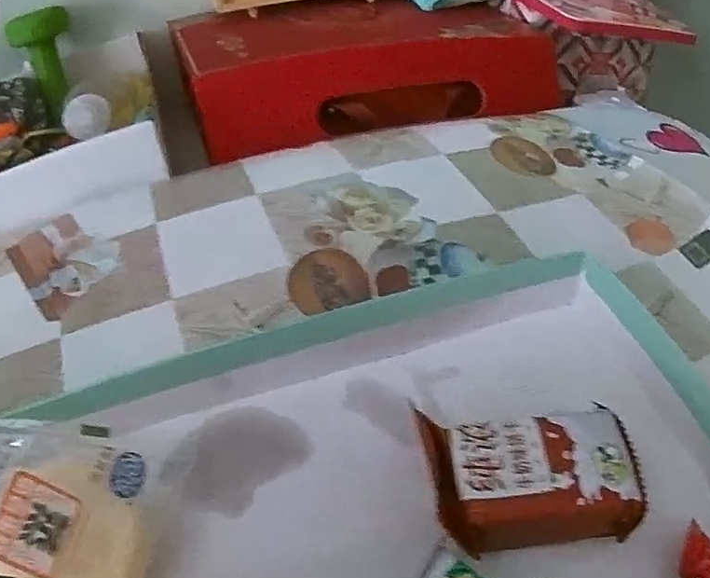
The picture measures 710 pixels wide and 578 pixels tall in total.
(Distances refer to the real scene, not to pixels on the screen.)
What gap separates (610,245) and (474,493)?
19.3 cm

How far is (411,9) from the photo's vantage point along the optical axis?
0.55 metres

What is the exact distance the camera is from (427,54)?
0.47 metres

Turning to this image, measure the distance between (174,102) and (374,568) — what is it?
0.49m

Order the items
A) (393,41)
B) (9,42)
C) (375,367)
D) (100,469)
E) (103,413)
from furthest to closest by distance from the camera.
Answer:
(9,42), (393,41), (375,367), (103,413), (100,469)

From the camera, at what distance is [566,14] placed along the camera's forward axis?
48.4cm

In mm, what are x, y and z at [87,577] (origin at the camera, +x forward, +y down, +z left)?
(142, 85, 80)

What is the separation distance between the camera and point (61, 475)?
158 millimetres

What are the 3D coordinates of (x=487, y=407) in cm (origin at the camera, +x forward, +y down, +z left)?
(22.5, 4.6, -5.4)

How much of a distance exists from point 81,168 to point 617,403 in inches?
14.22

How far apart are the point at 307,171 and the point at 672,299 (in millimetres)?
226

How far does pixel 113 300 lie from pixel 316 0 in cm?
46.6

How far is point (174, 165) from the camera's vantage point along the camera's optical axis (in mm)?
457

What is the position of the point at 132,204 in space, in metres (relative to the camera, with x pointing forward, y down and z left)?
(0.344, -0.058, 0.138)

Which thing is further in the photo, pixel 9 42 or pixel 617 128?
pixel 9 42

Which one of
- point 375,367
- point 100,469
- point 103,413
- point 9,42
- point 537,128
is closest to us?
point 100,469

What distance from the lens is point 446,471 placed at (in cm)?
17.6

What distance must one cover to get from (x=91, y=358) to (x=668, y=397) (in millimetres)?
265

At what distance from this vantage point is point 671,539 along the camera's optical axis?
0.574 feet

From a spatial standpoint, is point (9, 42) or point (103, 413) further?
point (9, 42)

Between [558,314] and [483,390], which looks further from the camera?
[558,314]

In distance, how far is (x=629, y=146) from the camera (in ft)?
1.27

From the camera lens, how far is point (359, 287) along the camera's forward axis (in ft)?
0.94
